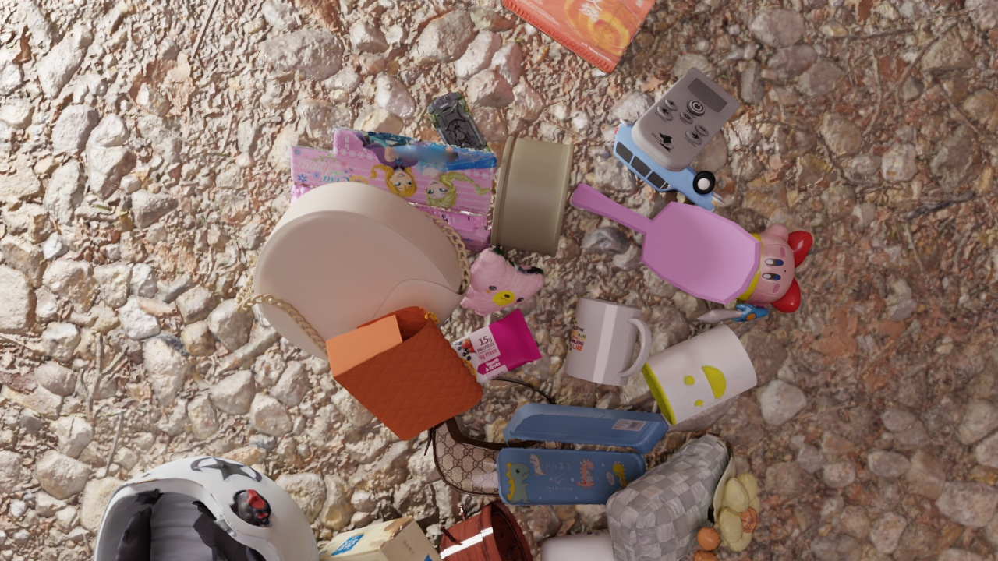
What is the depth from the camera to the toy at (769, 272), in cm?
83.1
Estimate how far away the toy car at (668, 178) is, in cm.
82.8
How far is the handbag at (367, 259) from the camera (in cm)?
77.9
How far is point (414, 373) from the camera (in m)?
0.73
